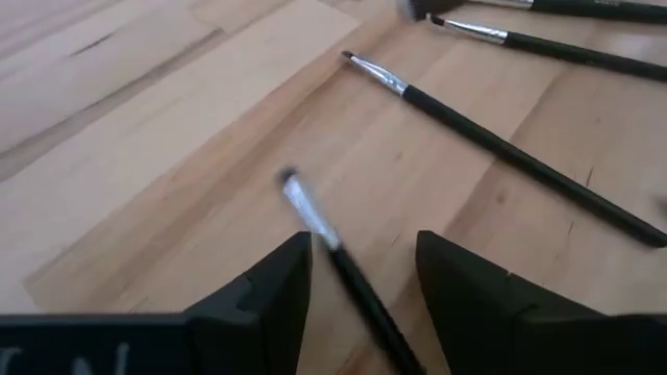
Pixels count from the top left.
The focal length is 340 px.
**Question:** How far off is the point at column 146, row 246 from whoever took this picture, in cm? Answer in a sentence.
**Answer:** The estimated depth of the point at column 146, row 246 from the camera is 11.1 centimeters.

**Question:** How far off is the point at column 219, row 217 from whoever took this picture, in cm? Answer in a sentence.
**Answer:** The estimated depth of the point at column 219, row 217 from the camera is 11.7 centimeters.

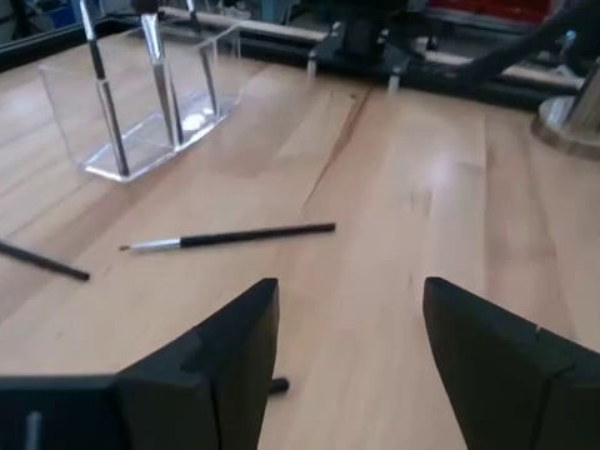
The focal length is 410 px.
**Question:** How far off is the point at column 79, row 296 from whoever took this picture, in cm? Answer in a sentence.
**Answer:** The estimated depth of the point at column 79, row 296 from the camera is 22.7 centimeters.

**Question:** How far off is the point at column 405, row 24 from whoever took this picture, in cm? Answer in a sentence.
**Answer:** The estimated depth of the point at column 405, row 24 from the camera is 53.4 centimeters.

